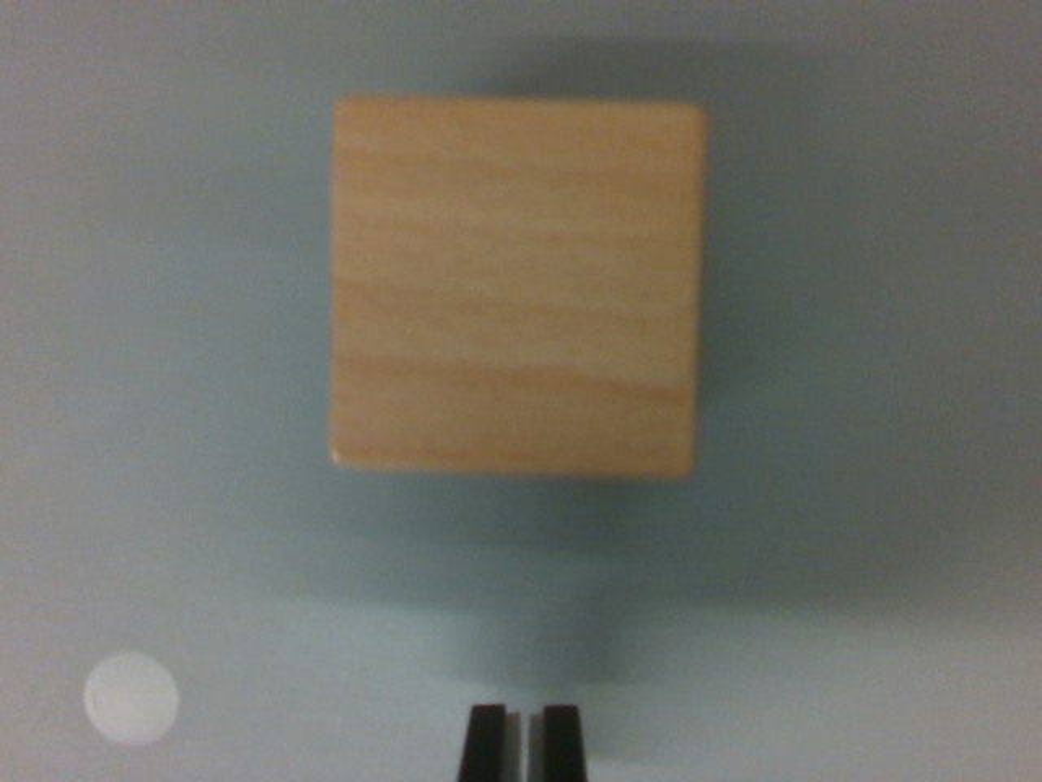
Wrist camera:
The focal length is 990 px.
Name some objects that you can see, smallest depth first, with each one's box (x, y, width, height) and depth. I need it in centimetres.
- wooden block: [331, 98, 376, 379], 11.8 cm
- white round sticker: [85, 652, 94, 94], 16.7 cm

